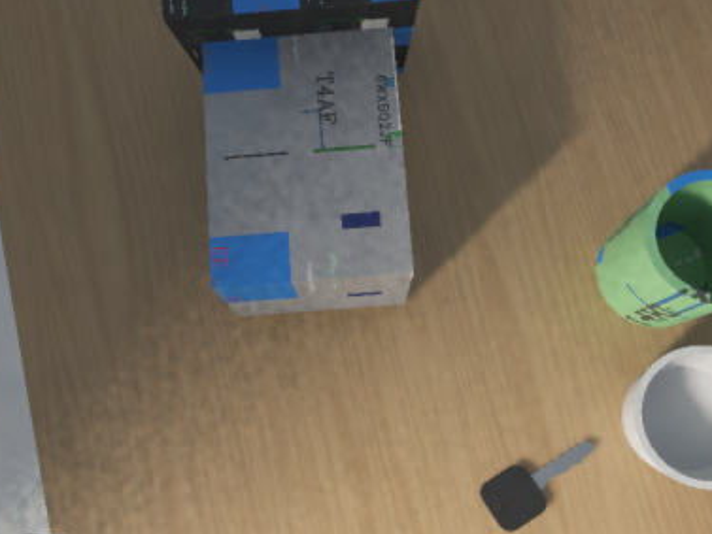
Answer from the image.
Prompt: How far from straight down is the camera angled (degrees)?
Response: 14

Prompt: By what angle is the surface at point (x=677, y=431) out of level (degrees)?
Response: 0

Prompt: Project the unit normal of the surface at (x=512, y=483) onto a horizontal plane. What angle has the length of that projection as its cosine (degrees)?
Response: 90

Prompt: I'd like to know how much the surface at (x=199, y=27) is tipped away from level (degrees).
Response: 78

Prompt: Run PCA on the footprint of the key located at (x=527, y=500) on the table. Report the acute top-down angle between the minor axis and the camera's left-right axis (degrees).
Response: 60

